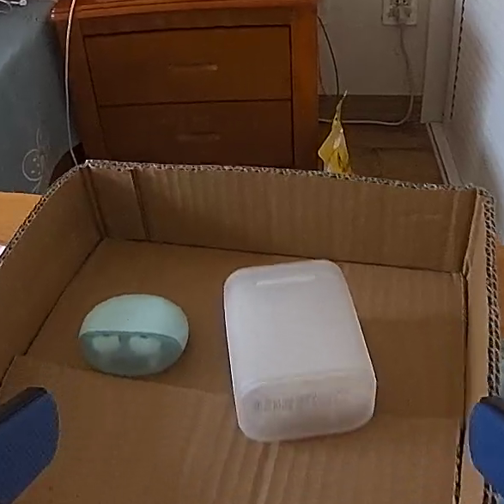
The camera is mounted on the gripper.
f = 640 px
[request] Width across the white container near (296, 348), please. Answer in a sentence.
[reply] The physical width of the white container near (296, 348) comes out to 6.3 centimeters.
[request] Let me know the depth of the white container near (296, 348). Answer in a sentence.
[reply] The white container near (296, 348) has a depth from the camera of 28.4 centimeters.
